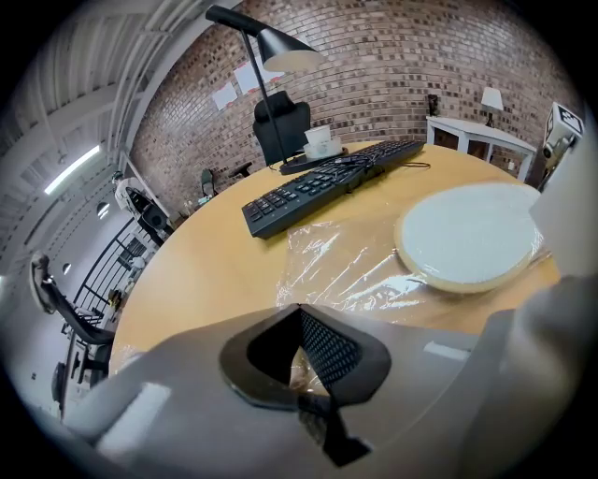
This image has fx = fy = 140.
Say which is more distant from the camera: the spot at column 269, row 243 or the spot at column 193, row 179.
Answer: The spot at column 193, row 179.
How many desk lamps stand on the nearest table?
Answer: Just one
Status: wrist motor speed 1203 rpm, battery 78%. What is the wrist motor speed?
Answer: The wrist motor speed is 1203 rpm.
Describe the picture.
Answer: A gripper reaches over a yellowish table holding a black keyboard, a desk lamp, clear plastic and a round white item, with a brick wall behind.
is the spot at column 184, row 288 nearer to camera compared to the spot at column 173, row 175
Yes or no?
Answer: Yes.
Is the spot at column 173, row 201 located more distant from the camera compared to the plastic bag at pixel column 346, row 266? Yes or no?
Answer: Yes.
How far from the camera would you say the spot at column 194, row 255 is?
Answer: Roughly 9.2in.
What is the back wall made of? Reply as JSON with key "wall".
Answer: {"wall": "brick"}
